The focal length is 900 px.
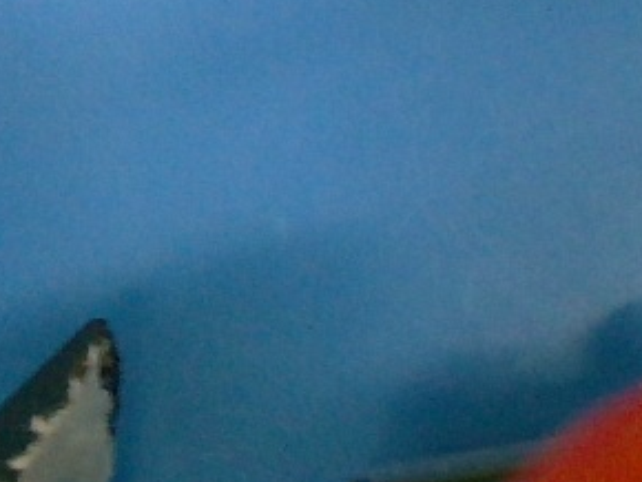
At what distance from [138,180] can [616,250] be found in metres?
0.060

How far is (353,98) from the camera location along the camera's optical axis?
11.3 centimetres

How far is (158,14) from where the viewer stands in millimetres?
116

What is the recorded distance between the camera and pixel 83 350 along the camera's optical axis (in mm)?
87

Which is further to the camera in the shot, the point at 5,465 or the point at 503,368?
the point at 503,368

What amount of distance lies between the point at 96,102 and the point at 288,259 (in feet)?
0.107

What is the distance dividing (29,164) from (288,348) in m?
0.041

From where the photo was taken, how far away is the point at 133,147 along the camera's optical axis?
11.4cm

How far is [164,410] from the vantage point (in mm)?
108

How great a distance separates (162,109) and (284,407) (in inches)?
1.59

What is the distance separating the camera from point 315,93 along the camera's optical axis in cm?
11.4

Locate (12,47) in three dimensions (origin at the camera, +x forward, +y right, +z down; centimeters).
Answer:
(11.7, -4.1, -2.6)

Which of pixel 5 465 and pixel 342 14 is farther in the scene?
pixel 342 14

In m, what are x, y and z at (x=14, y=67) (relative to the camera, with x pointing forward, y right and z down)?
(0.116, -0.041, -0.023)

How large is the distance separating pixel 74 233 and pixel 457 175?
0.158 feet

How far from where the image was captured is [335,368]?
0.108m

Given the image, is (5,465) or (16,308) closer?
(5,465)

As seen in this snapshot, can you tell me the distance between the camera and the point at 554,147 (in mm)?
111

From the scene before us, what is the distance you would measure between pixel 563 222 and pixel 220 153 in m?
0.043

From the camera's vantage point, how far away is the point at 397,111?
0.370 feet

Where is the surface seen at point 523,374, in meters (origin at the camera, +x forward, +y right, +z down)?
(0.108, 0.024, 0.016)
